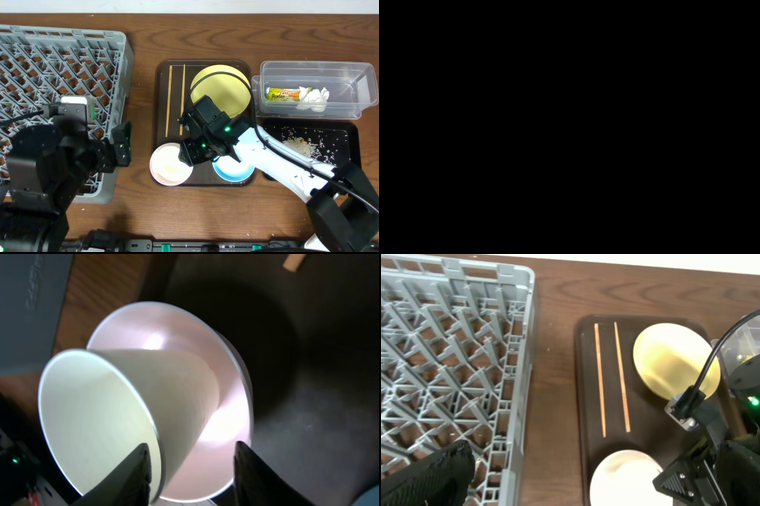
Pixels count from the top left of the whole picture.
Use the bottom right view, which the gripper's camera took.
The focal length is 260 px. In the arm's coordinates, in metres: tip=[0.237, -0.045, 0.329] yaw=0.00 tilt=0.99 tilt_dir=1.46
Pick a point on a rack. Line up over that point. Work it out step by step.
Rack: pixel (433, 357)
Going straight down, the gripper lands at: (553, 498)
Gap right in the image: about -0.225 m
Gap up in the image: about 0.209 m
Image right, in the arm's axes = (cos(yaw), sin(yaw)) = (cos(0.00), sin(0.00)) = (1.000, 0.000)
Image up, in the arm's axes = (-sin(yaw), cos(yaw)) = (0.000, 1.000)
Move = gap right * image right + gap up * image up = -0.225 * (1.000, 0.000) + 0.209 * (0.000, 1.000) = (-0.225, 0.209) m
New position = tip + move = (0.237, -0.045) + (-0.225, 0.209) = (0.012, 0.164) m
Distance to move = sqrt((-0.225)^2 + 0.209^2) = 0.307 m
Already lined up (within 0.02 m)? 0.307 >= 0.02, so no
